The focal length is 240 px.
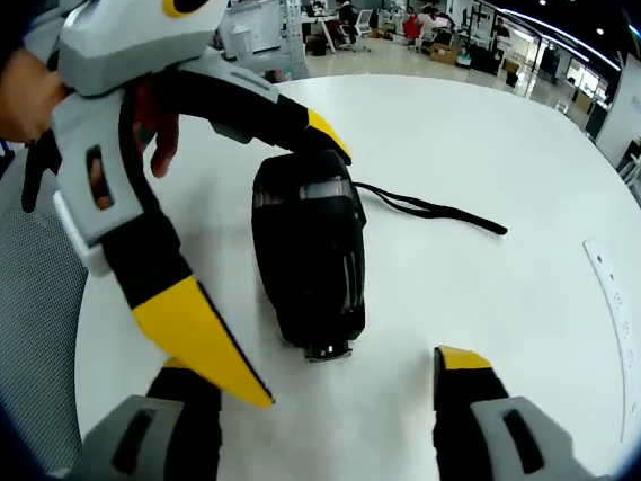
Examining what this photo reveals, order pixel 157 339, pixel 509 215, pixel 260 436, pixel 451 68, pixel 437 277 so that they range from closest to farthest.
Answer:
pixel 157 339, pixel 260 436, pixel 437 277, pixel 509 215, pixel 451 68

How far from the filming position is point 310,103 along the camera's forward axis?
0.314 m

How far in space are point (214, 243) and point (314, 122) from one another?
0.122 m

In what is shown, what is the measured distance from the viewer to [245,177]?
225 mm

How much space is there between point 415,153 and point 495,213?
0.104 meters

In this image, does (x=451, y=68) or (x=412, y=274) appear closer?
(x=412, y=274)

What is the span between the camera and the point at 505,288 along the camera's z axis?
0.138m

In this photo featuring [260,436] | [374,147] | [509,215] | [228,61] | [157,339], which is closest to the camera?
[157,339]

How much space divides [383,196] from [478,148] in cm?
16.9

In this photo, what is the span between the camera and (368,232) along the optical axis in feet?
0.578

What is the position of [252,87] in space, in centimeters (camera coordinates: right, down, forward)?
(-3.7, -8.3, 10.7)

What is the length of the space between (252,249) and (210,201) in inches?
3.13

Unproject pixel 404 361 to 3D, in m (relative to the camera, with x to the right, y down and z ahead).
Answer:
(0.050, 0.072, 0.123)

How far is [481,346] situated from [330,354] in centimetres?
10.1

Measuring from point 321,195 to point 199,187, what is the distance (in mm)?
191

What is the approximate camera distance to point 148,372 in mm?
122

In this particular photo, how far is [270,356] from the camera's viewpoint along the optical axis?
0.131 meters

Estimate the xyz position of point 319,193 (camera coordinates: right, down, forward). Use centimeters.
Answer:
(0.0, -1.8, 8.9)

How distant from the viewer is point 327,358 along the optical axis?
0.111 meters

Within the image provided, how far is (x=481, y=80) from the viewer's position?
8.137ft

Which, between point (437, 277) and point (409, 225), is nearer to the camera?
point (437, 277)

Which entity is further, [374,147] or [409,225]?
[374,147]

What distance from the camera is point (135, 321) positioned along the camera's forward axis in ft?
0.476
